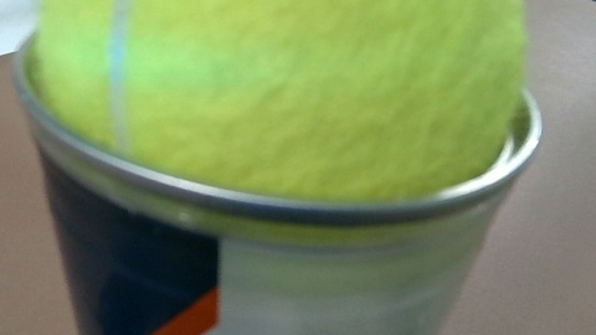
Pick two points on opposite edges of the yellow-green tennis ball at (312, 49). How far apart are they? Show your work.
Real size ≈ 7.5 cm
Edge pixels: (34, 49), (523, 49)
Size in the image = 523 - 34 = 489 px
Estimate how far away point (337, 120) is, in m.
0.066
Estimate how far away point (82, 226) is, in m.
0.073
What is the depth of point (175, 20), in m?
0.062
